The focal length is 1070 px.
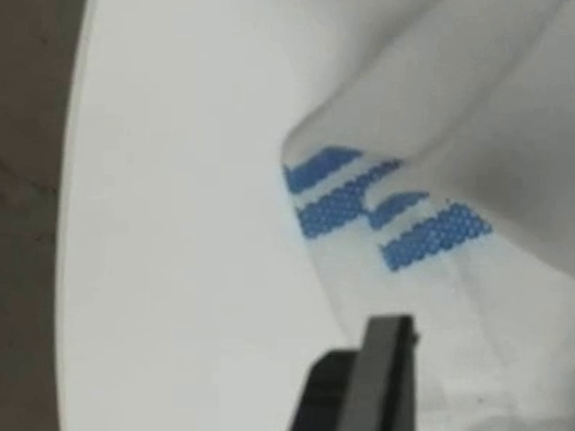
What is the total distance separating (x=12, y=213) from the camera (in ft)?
4.307

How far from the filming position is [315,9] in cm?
21.8

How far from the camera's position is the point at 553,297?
22.1cm

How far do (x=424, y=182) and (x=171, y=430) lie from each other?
0.110 meters

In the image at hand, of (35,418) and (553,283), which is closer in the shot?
(553,283)

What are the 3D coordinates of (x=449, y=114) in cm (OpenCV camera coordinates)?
(3.1, -2.0, 20.4)

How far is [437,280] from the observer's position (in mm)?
229

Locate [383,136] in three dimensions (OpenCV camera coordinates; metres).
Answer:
(0.019, -0.016, 0.211)

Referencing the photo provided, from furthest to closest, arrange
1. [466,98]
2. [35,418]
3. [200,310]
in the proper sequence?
[35,418] > [200,310] > [466,98]

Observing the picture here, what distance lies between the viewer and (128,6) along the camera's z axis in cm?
23.2

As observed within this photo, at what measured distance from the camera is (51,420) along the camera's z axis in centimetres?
142.8

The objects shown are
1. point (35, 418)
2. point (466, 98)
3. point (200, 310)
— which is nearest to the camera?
point (466, 98)

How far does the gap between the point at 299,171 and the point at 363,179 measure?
0.015 m

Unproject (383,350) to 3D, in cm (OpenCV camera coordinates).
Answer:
(1.3, 1.8, 14.3)

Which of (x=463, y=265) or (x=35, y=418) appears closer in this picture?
(x=463, y=265)

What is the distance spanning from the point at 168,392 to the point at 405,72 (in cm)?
11.2

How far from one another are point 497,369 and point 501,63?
2.90 inches

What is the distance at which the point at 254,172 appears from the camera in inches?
9.45

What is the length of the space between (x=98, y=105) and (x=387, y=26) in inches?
2.71

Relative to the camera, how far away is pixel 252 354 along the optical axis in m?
0.264

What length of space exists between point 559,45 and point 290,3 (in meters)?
0.058

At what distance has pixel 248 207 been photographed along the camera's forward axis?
0.245 metres

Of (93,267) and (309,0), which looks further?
(93,267)
